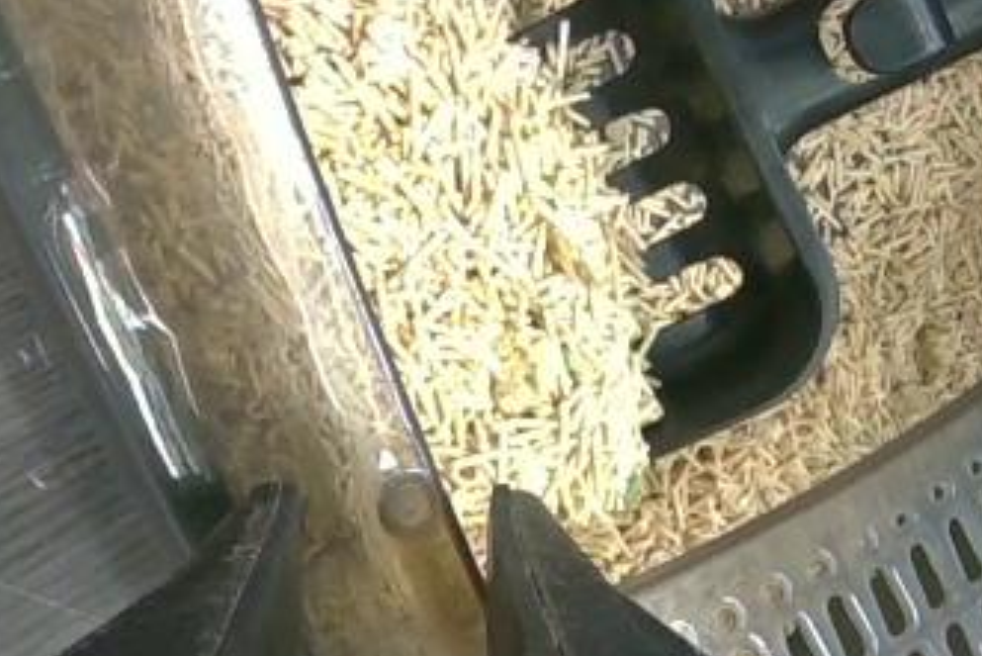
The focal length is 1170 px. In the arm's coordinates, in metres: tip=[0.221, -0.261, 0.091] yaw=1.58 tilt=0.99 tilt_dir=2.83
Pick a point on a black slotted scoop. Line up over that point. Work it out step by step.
Black slotted scoop: pixel (737, 87)
Going straight down, the gripper lands at: (387, 509)
Offset right in the image ≈ 0.072 m
Offset up in the image ≈ 0.068 m
Image right, in the arm's axes = (cos(yaw), sin(yaw)) = (cos(1.58), sin(1.58)) = (-0.009, 1.000)
Image up, in the arm's axes = (-sin(yaw), cos(yaw)) = (-1.000, -0.009)
Move = offset right · image right + offset up · image up = 0.072 · (-0.009, 1.000) + 0.068 · (-1.000, -0.009) = (-0.069, 0.071) m
Target = tip + move = (0.221, -0.261) + (-0.069, 0.071) = (0.152, -0.190) m
Distance to move = √((-0.069)² + 0.071²) = 0.099 m
Already lined up (within 0.02 m)? 0.099 ≥ 0.02, so no
